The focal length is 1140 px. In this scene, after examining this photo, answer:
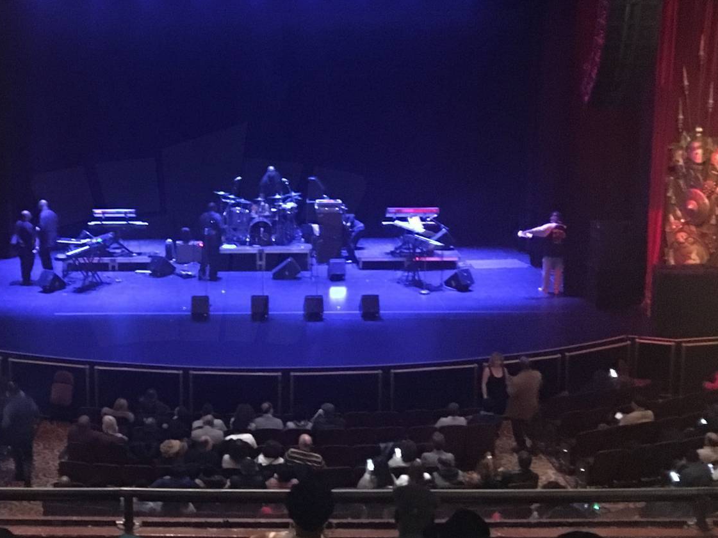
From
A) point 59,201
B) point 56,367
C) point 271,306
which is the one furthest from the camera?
point 59,201

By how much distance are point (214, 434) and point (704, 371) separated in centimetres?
639

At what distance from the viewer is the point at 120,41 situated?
56.7 ft

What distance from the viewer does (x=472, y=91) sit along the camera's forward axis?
700 inches

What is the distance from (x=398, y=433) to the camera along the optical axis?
9099 millimetres

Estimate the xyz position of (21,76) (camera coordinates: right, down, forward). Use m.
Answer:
(-5.00, -2.87, 16.39)

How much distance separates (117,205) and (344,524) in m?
13.5

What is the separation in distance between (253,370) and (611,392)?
3.29m

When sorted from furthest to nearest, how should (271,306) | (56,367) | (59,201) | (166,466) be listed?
(59,201) > (271,306) > (56,367) > (166,466)

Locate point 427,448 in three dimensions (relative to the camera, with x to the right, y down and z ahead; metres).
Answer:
(0.48, 1.29, 8.41)

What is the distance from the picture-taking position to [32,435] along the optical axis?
900cm

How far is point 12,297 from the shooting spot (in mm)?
14028

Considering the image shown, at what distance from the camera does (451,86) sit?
702 inches

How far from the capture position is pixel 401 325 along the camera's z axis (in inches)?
508

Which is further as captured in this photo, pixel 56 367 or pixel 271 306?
pixel 271 306

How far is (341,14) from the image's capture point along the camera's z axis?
1745 centimetres

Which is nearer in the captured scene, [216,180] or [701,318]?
[701,318]

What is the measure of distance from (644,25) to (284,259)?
244 inches

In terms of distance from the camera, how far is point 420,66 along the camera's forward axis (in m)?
17.8

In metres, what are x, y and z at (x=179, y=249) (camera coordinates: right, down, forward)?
(-2.43, -0.27, 15.25)

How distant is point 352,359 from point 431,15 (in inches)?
300

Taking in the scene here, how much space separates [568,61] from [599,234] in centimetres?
288

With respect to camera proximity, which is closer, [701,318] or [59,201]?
[701,318]
